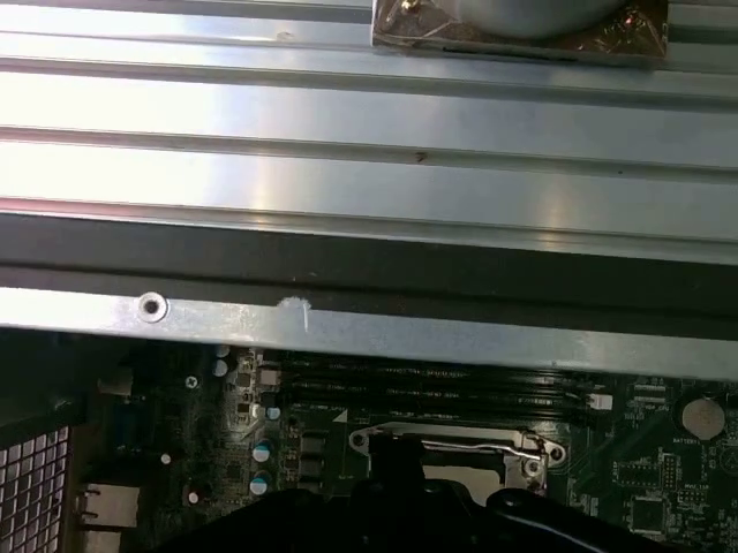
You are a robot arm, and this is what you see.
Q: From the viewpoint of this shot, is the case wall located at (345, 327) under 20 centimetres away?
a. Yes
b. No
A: a
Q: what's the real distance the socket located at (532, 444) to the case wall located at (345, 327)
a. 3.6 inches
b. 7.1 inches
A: b
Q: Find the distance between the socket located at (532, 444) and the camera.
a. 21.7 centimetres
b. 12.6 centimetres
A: a
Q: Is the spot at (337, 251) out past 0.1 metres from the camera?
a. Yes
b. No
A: b
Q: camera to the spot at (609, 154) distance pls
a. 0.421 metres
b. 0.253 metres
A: b
